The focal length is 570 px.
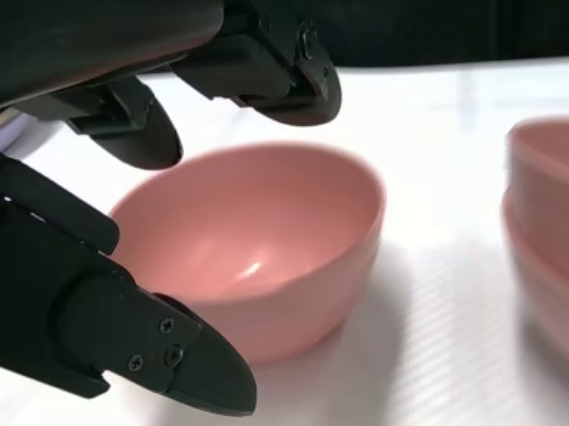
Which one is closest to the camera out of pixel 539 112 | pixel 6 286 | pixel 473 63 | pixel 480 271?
pixel 6 286

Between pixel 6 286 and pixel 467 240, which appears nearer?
pixel 6 286

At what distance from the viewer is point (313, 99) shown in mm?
150

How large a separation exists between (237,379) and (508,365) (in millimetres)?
133

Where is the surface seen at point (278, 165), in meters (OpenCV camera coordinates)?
(-0.003, -0.022, 0.267)

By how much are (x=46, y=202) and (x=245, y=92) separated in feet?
0.179

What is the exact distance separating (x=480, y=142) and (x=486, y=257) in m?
0.119

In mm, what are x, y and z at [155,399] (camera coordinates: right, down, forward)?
(-50, 72, 221)

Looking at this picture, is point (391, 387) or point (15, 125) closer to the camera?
point (391, 387)

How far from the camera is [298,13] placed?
13.6 centimetres

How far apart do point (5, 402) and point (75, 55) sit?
208 mm

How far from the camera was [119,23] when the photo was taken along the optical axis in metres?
0.078

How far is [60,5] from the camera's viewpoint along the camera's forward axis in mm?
69

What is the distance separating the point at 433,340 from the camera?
0.230 m

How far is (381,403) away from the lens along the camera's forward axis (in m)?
0.207

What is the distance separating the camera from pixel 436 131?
15.36 inches

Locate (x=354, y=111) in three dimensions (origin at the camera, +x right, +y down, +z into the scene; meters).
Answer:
(0.053, -0.078, 0.439)

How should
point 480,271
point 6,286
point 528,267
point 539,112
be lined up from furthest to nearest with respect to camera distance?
point 539,112, point 480,271, point 528,267, point 6,286

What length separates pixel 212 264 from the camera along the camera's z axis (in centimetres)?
27.6

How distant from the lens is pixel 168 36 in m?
0.087

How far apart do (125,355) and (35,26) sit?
0.057 metres

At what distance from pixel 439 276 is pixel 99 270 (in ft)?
0.639
